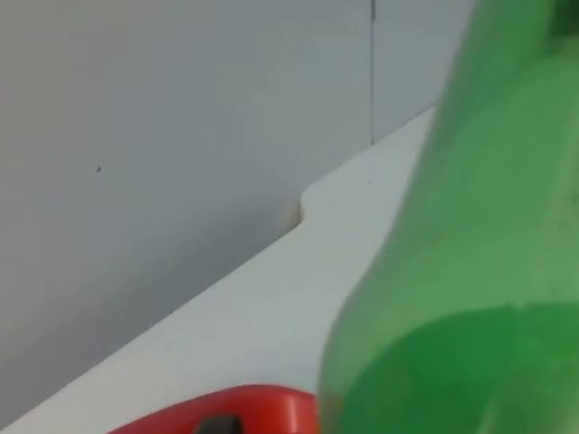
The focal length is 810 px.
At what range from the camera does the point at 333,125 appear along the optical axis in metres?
0.58

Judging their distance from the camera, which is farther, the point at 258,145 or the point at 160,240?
the point at 258,145

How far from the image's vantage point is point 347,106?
0.59 m

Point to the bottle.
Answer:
[523,287]

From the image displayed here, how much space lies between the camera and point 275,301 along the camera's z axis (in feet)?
1.39

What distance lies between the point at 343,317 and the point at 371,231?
0.10 m

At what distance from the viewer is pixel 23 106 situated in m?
0.35

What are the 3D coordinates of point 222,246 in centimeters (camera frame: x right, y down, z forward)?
(-4.1, 1.8, 49.7)

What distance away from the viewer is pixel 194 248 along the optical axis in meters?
0.47

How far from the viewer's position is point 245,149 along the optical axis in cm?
49.7

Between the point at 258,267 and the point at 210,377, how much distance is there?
0.358 ft

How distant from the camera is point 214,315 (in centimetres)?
41.6

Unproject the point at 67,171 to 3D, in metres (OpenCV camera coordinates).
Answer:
(-0.104, -0.021, 0.378)

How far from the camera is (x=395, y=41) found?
636 millimetres

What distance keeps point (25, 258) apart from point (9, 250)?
0.01 metres

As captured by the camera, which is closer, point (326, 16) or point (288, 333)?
point (288, 333)

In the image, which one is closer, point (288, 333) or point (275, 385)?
point (275, 385)

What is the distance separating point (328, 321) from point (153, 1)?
0.594 feet
